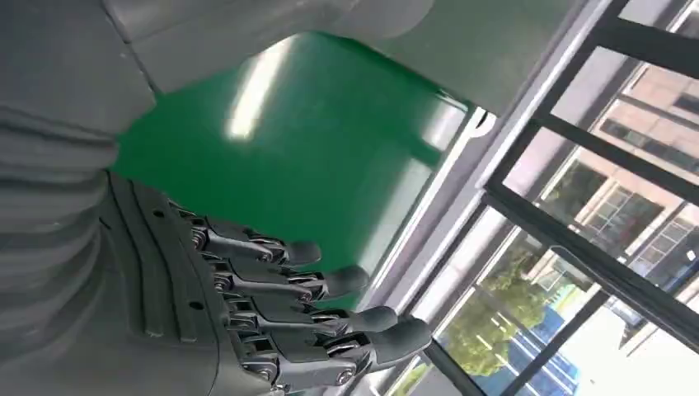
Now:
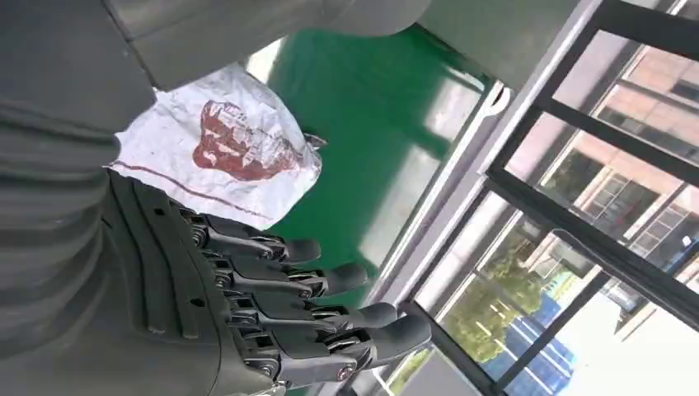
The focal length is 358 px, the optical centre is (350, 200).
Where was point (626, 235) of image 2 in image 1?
[628, 249]
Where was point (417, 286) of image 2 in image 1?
[417, 297]
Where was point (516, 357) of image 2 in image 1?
[517, 372]
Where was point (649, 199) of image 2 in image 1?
[654, 212]
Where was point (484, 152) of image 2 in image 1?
[482, 165]
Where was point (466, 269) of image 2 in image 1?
[465, 281]
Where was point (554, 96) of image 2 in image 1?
[552, 111]
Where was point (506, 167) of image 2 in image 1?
[504, 182]
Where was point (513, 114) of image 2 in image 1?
[513, 126]
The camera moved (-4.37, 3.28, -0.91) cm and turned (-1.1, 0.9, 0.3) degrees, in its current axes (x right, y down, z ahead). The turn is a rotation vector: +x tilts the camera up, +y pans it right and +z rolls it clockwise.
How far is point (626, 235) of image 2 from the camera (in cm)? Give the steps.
Same point in image 1: (628, 249)
Lens distortion: small
With the camera's turn undone = (628, 249) rotated by (1.1, -0.9, -0.3) degrees = (619, 240)
Disparity in x = 619 - 626 = -7 px, too small to triangulate
Estimated depth: about 203.2 cm
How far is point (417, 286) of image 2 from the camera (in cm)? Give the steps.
Same point in image 1: (417, 297)
Lens distortion: small
With the camera's turn undone = (417, 297) rotated by (1.1, -0.9, -0.3) degrees = (411, 289)
Disparity in x = 411 - 417 = -6 px, too small to triangulate
Estimated depth: about 273.0 cm
